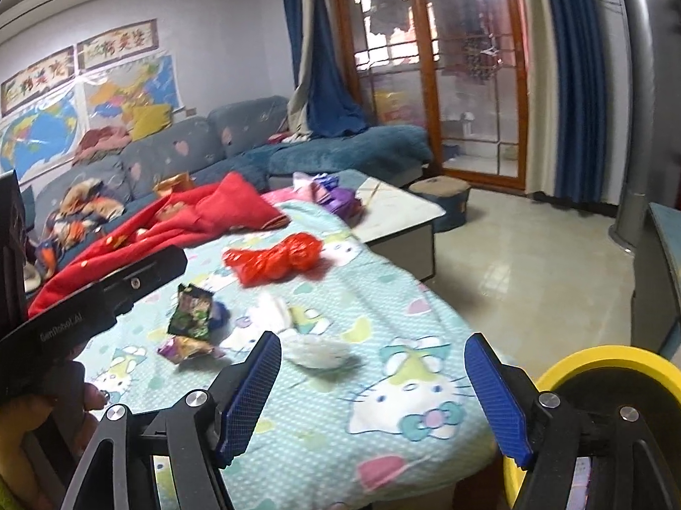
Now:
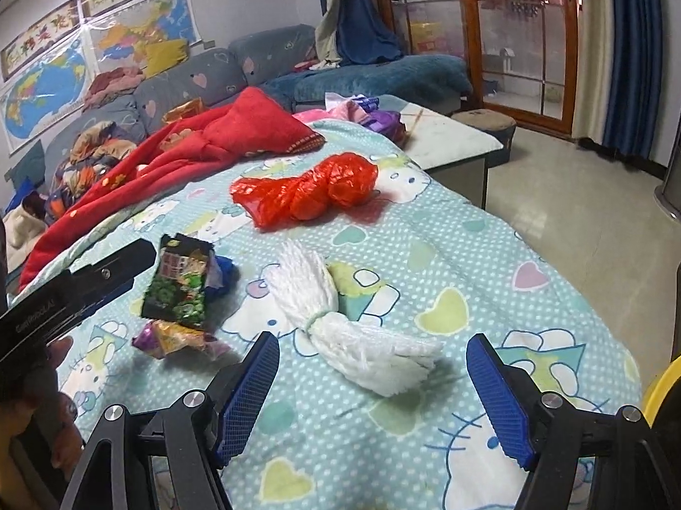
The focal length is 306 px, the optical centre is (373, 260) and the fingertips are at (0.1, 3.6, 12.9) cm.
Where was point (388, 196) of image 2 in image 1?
[332, 261]
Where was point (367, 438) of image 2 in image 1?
[306, 397]
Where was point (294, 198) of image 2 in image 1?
[267, 263]
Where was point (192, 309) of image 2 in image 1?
[200, 332]
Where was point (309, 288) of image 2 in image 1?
[276, 319]
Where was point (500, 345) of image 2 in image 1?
[387, 345]
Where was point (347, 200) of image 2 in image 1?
[303, 265]
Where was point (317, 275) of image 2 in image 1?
[281, 312]
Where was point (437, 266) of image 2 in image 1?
[355, 304]
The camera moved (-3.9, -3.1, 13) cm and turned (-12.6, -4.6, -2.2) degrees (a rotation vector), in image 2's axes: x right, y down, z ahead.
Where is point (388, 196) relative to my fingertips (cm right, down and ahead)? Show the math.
Match in image 1: (332, 261)
Lens distortion: too large to triangulate
Estimated depth ≈ 30.4 cm
Right of the camera ≈ 1.6 cm
Down from the camera ≈ -6.5 cm
From the fingertips = (right, down, depth) - fingertips = (1.6, -6.5, 30.4) - (0.1, 3.6, 12.9) = (1.5, -10.1, 17.5) cm
Would closing now pinch that exact spot? no
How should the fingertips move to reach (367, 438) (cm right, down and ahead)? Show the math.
Match in image 1: (306, 397)
Lens distortion: large, but it has little effect on this depth
Corrected for the turn = (306, 397) rotated by (12.6, 4.6, 2.2) degrees = (332, 319)
Shift in y = 319 - 438 = -119 px
Pixels from centre = 319 - 260 = 59 px
Depth = (focal length * move down - pixels from centre * move ahead) / shift = (306 * (-3.1) - 59 * 13) / (-119) = (-948.6 - 767) / (-119) = -1715.6 / (-119) = 14.4 cm
Right of the camera ≈ -0.3 cm
Down from the camera ≈ 9.6 cm
From the fingertips = (right, down, depth) - fingertips = (-0.3, 9.6, 14.4) - (0.1, 3.6, 12.9) = (-0.4, 6.0, 1.5) cm
Would closing now pinch that exact spot? no
